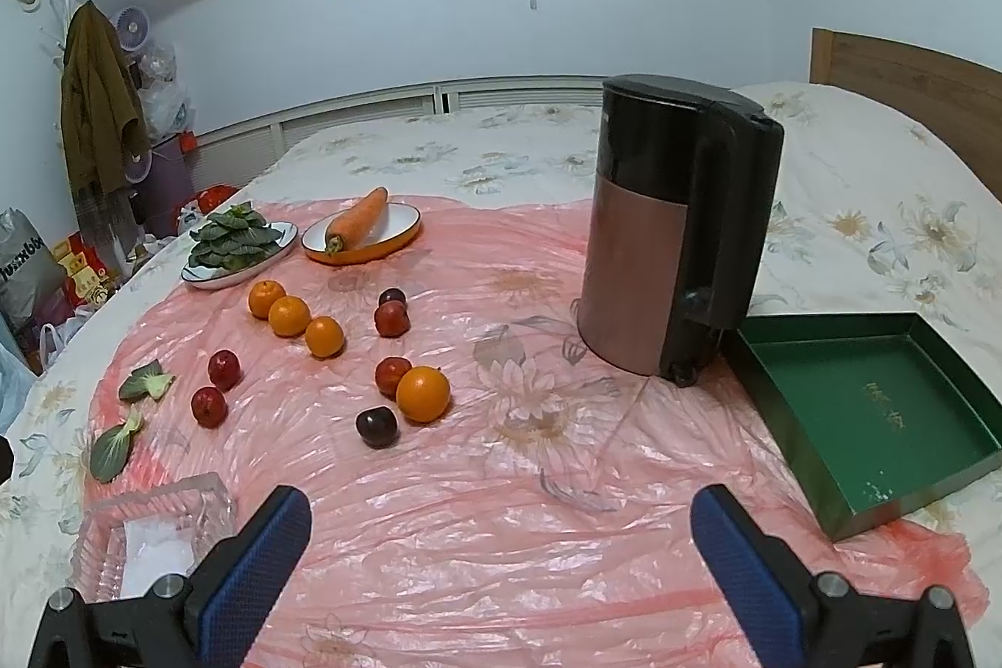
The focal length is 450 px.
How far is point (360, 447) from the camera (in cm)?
30.4
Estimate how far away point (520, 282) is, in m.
0.478
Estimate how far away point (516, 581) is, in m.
0.217
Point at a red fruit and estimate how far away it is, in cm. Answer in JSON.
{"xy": [209, 405], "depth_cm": 32.5}
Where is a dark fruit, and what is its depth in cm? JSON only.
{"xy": [376, 425], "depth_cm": 30.4}
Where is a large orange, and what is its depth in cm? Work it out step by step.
Position in the image: (421, 395)
Edge pixels: (423, 366), (423, 422)
Span in pixels = 422 - 366 = 56 px
Real span ≈ 4.0 cm
Distance from the camera = focal length * real span / span in pixels = 450 * 4.0 / 56 = 32.1 cm
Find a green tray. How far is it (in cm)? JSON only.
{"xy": [879, 418], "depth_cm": 29.3}
